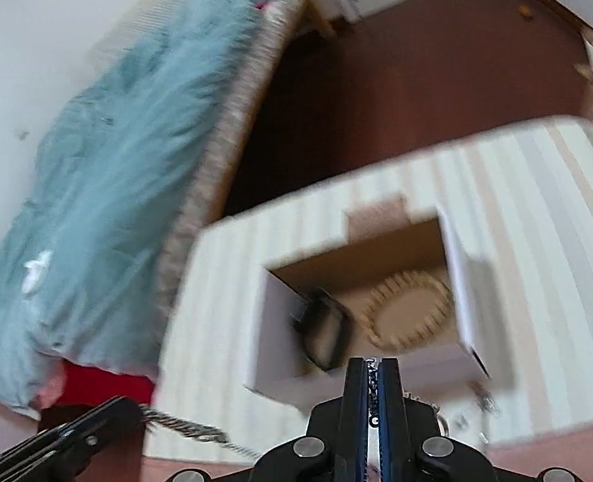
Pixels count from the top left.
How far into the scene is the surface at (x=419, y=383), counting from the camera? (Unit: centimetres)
That's 27.0 centimeters.
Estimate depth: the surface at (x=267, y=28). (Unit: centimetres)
Its depth is about 129.0 centimeters.
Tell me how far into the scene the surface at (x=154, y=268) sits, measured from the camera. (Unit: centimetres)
About 62.7 centimeters from the camera.
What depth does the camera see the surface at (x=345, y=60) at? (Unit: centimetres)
Somewhere near 180.3 centimeters.
